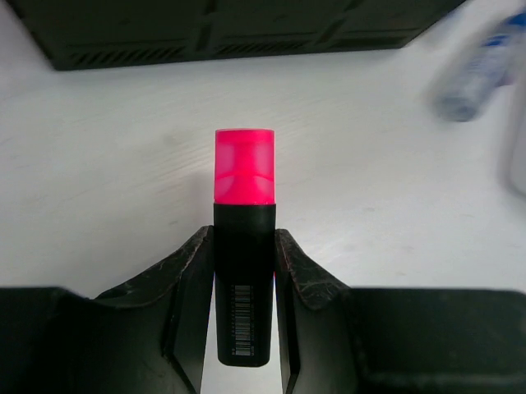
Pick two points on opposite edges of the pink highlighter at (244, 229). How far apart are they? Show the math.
Physical span ~ 10.4 cm
Endpoints: (244, 129), (244, 366)
Span in the image = 366 - 129 = 237 px
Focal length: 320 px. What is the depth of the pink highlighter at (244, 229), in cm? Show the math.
Distance from the camera = focal length * physical span / span in the image = 320 * 10.4 / 237 = 14.0 cm
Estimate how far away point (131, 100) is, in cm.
19.5
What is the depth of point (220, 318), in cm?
14.2
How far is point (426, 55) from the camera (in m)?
0.263
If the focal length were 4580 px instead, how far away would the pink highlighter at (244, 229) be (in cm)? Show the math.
Distance from the camera = focal length * physical span / span in the image = 4580 * 10.4 / 237 = 201.0 cm
